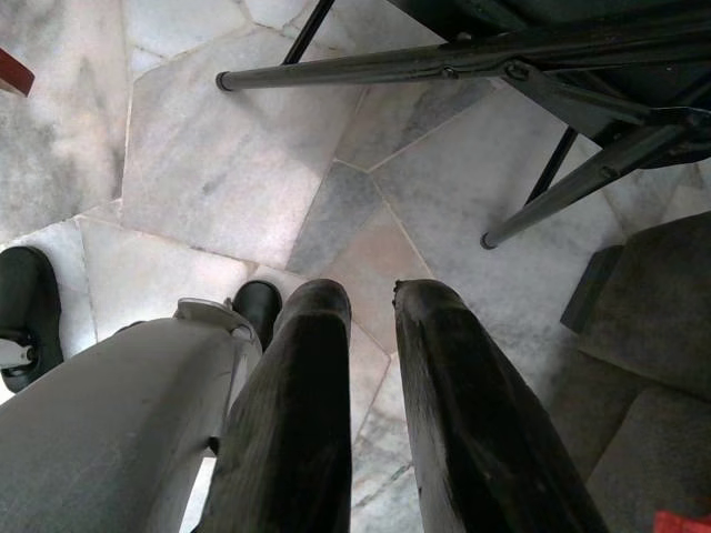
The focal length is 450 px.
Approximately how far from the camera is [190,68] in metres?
0.612

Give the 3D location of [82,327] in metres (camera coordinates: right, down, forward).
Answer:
(-0.373, 0.091, 0.613)

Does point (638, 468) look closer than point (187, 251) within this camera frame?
Yes

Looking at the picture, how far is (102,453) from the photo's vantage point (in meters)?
0.132

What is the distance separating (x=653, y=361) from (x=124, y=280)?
0.663 metres

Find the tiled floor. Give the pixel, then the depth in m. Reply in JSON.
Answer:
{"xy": [221, 167], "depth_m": 0.629}

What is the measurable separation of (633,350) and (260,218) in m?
0.503

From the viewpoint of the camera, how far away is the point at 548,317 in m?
0.699

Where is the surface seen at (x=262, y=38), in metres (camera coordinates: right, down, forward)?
(-0.125, -0.310, 0.616)

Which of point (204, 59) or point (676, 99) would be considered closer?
point (676, 99)

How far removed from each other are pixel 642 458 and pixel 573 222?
38.2 centimetres

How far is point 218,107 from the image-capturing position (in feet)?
2.042

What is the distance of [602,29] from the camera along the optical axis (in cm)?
22.6

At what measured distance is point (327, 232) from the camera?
2.137 feet

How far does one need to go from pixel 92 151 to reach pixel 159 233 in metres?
0.141

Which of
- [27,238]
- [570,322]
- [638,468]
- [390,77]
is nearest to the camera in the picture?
[390,77]

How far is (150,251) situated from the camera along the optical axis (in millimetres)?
621

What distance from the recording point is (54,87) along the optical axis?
59.5cm
